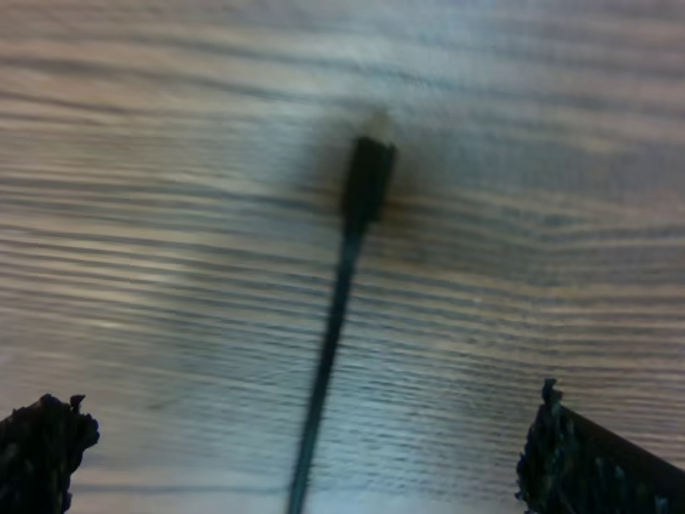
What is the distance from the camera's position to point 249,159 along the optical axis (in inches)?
5.09

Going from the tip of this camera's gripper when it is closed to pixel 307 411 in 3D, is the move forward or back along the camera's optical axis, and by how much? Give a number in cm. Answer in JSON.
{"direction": "forward", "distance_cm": 5.0}

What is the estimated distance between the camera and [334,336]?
0.455ft

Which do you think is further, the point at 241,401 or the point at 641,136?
the point at 241,401

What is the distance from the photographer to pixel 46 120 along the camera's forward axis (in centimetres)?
12.9

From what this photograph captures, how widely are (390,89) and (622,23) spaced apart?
2.29 inches

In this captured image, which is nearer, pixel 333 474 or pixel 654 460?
pixel 654 460

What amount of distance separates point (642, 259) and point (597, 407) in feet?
0.15

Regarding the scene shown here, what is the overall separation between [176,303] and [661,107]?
5.61 inches

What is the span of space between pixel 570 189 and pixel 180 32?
0.11m

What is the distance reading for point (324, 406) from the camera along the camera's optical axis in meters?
0.14

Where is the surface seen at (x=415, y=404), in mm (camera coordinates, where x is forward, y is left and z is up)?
(142, -22, -45)

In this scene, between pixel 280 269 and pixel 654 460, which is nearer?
pixel 654 460

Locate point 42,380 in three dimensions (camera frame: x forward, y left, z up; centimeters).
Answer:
(14.7, 10.1, -4.1)

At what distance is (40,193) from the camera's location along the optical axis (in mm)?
134

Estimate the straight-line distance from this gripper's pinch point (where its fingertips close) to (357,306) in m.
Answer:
0.05

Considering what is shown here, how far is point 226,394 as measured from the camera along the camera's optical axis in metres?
0.14

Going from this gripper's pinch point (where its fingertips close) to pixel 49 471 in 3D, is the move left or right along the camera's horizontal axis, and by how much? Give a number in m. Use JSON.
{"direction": "left", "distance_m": 0.046}

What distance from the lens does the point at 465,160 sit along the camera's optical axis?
12.7cm

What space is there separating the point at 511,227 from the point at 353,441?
3.15 inches

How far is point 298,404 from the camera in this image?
0.14 metres

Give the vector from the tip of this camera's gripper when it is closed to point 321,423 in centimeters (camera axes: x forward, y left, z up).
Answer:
(5.0, -0.1, -1.8)

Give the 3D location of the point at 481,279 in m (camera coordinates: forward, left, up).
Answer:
(0.133, -0.039, -0.006)

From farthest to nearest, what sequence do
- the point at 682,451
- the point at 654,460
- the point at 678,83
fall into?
1. the point at 682,451
2. the point at 678,83
3. the point at 654,460

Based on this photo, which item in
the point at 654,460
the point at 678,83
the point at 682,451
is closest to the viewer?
the point at 654,460

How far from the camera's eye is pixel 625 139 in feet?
0.41

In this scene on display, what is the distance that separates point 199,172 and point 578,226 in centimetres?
10.6
